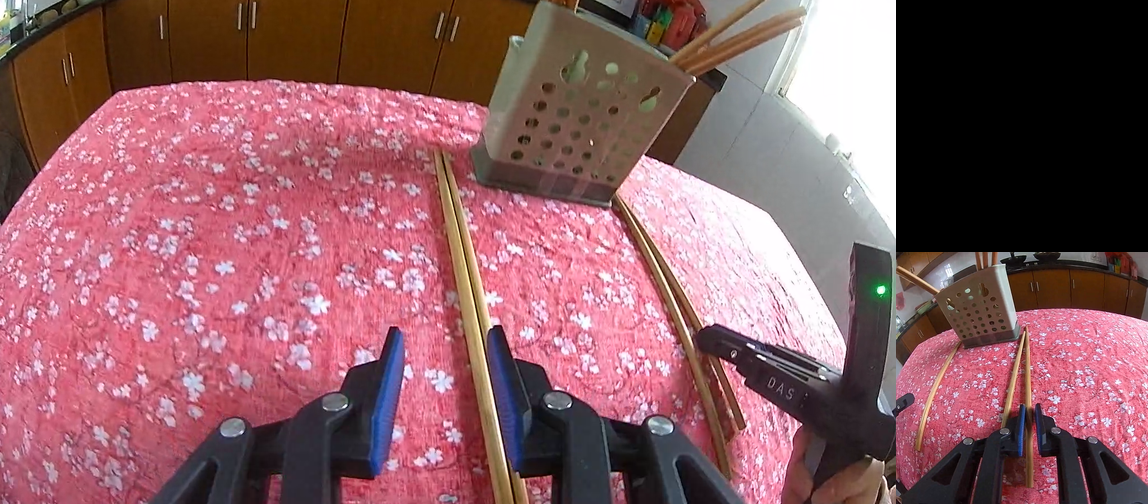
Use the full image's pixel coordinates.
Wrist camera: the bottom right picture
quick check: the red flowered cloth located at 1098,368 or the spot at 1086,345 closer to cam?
Closer: the red flowered cloth located at 1098,368
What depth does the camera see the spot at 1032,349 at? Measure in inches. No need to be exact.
About 8 in from the camera.
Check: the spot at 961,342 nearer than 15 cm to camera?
No
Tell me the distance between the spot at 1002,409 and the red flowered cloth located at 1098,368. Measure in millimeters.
I get 140 mm.
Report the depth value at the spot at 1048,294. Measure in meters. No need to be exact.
About 1.02 m from the camera.
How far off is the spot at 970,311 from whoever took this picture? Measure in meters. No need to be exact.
Around 0.17 m.
